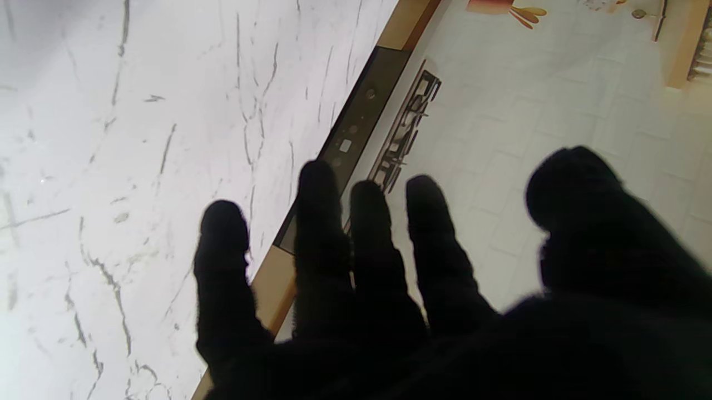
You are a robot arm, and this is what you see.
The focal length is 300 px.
The spot at (72, 73) to the spot at (125, 262), how far, in millimetres? Number only.

144

I want the one farther from the camera, the spot at (41, 288) or the spot at (257, 78).

spot at (257, 78)

Looking at this photo, is the spot at (125, 262) farther from the camera than the spot at (70, 121)?

Yes

What's the depth to the spot at (132, 235), in millimetres? Number only.

232

